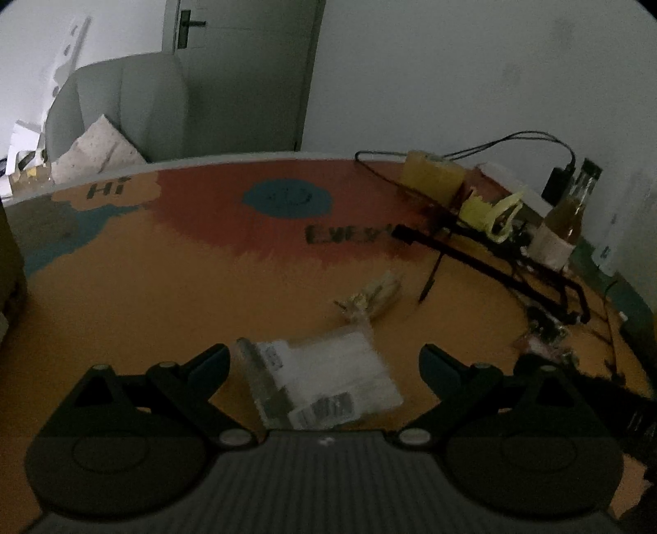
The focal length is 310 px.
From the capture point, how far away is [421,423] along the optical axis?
0.07m

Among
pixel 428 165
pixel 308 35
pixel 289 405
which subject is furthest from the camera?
pixel 308 35

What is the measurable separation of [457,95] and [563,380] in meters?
0.89

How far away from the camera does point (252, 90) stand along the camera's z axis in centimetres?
150.5

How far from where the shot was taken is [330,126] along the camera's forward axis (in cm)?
144.8

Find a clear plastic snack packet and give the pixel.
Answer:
(325,380)

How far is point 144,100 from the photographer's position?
2.205 ft

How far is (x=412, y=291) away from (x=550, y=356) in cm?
13.4

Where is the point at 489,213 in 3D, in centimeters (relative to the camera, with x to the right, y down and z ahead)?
(17.5, -6.5, 29.0)

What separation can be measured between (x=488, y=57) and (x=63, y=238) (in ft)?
3.07

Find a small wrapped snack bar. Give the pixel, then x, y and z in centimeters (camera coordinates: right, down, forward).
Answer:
(372, 296), at (3.0, 1.4, 19.5)

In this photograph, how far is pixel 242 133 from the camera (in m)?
1.67

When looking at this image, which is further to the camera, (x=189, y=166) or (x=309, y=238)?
(x=189, y=166)

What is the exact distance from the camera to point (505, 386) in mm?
84

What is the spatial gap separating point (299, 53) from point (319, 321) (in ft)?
5.97

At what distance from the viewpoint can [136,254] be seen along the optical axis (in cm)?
21.1

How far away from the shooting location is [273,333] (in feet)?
0.59

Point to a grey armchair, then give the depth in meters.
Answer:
(123, 111), 0.667 meters

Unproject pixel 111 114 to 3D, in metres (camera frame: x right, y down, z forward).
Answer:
(-0.635, -0.476, 0.648)

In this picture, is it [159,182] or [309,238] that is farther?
[159,182]
